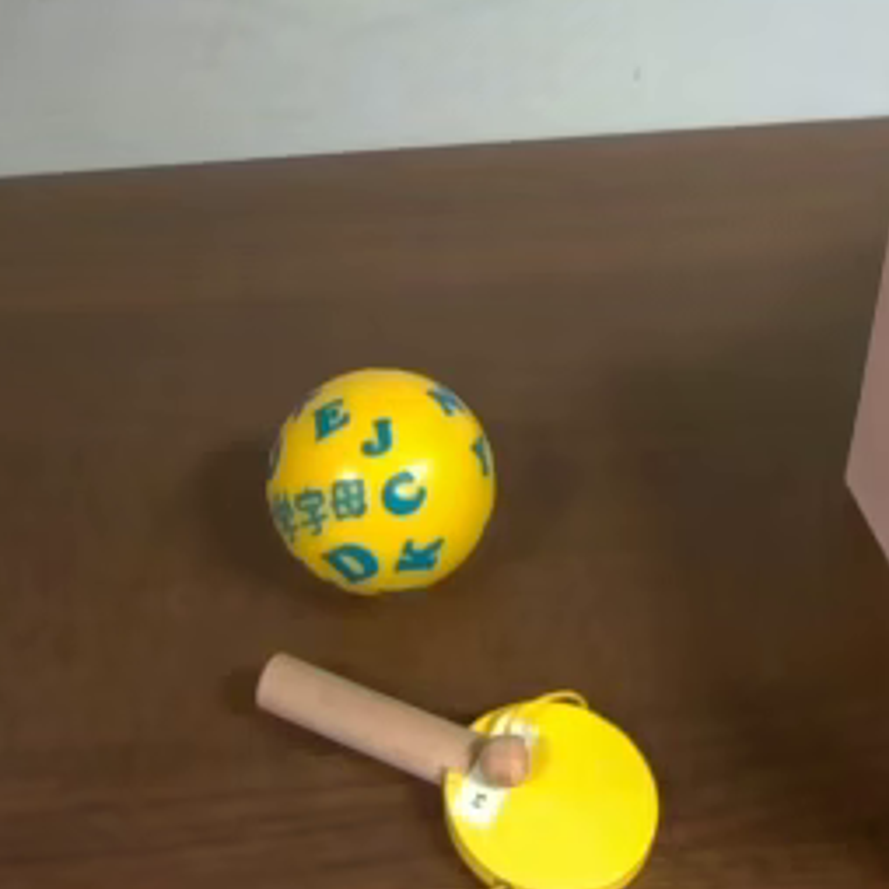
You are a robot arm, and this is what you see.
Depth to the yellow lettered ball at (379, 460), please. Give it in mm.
~321 mm

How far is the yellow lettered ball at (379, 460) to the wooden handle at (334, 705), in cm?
~6.8 cm

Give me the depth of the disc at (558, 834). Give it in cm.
~25.6 cm

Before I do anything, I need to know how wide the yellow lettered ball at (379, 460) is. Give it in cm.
~6.4 cm

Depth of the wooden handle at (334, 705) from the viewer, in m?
~0.285 m

